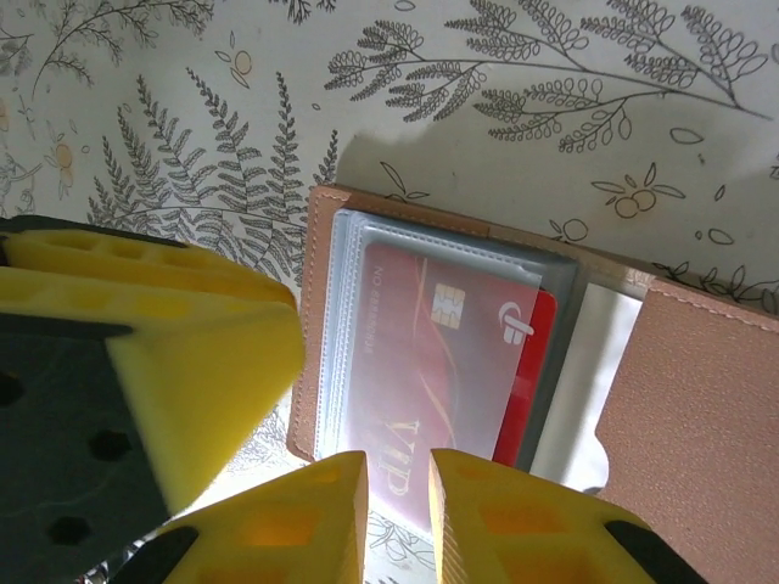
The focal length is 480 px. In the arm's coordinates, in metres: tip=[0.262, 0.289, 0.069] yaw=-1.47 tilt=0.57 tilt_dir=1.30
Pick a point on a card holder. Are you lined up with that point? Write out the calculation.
Card holder: pixel (688, 422)
Where the gripper would land: (476, 390)
Offset right in the image: about 0.049 m
Offset up in the image: about 0.003 m
Image right, in the arm's axes = (cos(yaw), sin(yaw)) = (cos(-1.47), sin(-1.47)) = (0.101, -0.995)
Image up, in the arm's axes = (-sin(yaw), cos(yaw)) = (0.995, 0.101)
Move = offset right * image right + offset up * image up = 0.049 * (0.101, -0.995) + 0.003 * (0.995, 0.101) = (0.008, -0.048) m
Goal = tip + move = (0.262, 0.289) + (0.008, -0.048) = (0.270, 0.241) m
Length of the move = sqrt(0.008^2 + (-0.048)^2) = 0.049 m
Lined up (within 0.02 m)? 0.049 >= 0.02, so no
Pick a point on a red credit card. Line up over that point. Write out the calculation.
Red credit card: pixel (442, 331)
Where the gripper would land: (476, 390)
Offset right in the image: about -0.011 m
Offset up in the image: about 0.015 m
Image right, in the arm's axes = (cos(yaw), sin(yaw)) = (cos(-1.47), sin(-1.47)) = (0.101, -0.995)
Image up, in the arm's axes = (-sin(yaw), cos(yaw)) = (0.995, 0.101)
Move = offset right * image right + offset up * image up = -0.011 * (0.101, -0.995) + 0.015 * (0.995, 0.101) = (0.014, 0.012) m
Goal = tip + move = (0.262, 0.289) + (0.014, 0.012) = (0.276, 0.301) m
Length of the move = sqrt(0.014^2 + 0.012^2) = 0.018 m
Lined up already (within 0.02 m)? 0.018 < 0.02, so yes
